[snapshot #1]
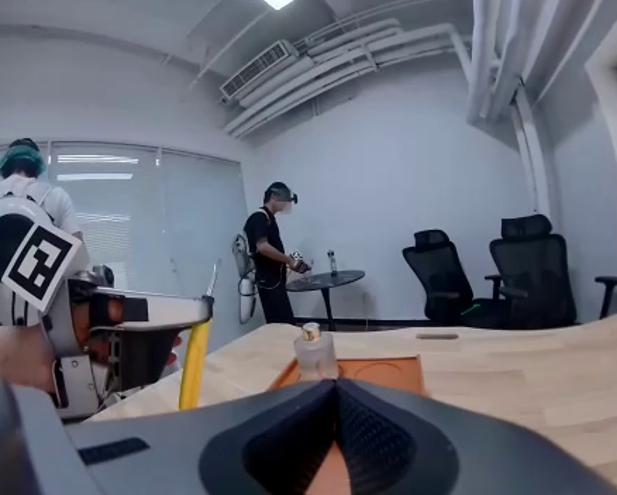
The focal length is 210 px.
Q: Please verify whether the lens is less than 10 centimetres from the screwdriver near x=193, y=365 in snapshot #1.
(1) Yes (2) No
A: (2) No
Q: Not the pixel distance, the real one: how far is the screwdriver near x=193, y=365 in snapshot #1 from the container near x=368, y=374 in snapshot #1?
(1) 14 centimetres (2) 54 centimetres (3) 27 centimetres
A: (3) 27 centimetres
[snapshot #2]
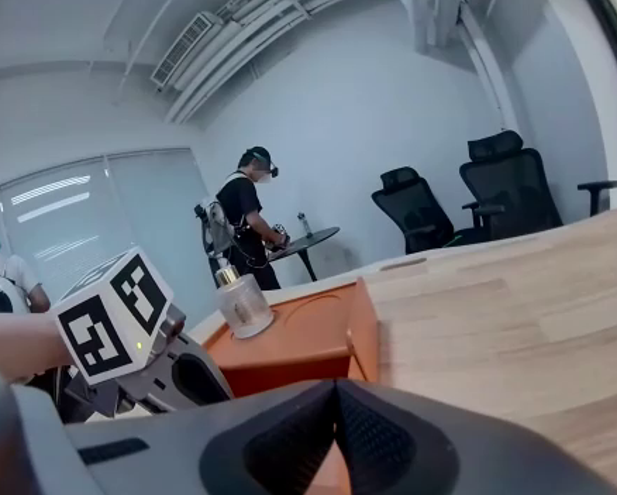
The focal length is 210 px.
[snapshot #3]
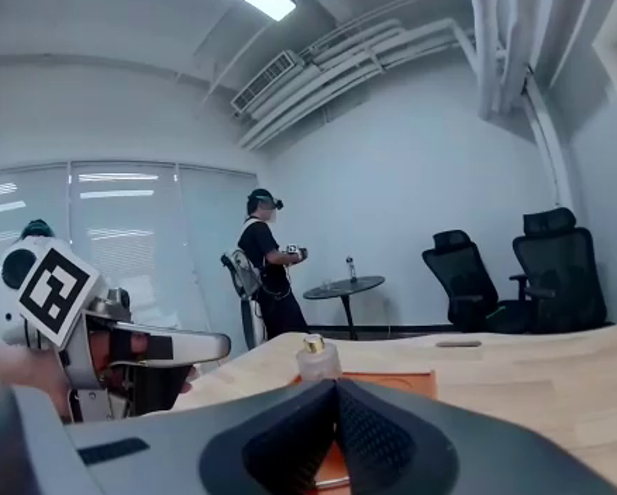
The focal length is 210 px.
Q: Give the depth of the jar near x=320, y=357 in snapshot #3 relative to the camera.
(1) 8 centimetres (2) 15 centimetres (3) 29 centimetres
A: (3) 29 centimetres
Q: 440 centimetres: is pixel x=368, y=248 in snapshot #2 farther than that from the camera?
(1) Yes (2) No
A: (2) No
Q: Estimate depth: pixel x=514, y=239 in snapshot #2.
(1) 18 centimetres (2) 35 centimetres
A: (2) 35 centimetres
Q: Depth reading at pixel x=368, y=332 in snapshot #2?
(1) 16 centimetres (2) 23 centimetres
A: (2) 23 centimetres
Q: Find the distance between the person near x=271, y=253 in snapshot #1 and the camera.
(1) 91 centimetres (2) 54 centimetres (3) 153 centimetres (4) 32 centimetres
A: (3) 153 centimetres
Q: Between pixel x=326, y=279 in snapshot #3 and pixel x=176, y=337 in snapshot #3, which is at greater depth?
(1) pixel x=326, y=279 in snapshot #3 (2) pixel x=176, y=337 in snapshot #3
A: (1) pixel x=326, y=279 in snapshot #3
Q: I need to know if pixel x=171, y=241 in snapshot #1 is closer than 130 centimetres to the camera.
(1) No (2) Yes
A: (1) No
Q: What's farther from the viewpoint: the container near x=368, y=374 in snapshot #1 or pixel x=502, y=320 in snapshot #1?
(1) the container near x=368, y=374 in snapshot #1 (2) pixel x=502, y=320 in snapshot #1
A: (2) pixel x=502, y=320 in snapshot #1
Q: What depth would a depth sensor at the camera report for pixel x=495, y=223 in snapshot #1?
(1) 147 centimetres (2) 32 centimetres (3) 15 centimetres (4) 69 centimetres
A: (1) 147 centimetres
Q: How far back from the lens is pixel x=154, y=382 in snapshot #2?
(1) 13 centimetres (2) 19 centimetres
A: (1) 13 centimetres
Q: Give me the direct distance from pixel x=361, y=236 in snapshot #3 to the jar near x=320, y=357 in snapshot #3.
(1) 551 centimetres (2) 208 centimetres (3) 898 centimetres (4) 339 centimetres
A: (2) 208 centimetres
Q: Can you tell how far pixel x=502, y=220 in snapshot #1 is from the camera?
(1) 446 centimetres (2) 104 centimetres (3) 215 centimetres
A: (2) 104 centimetres
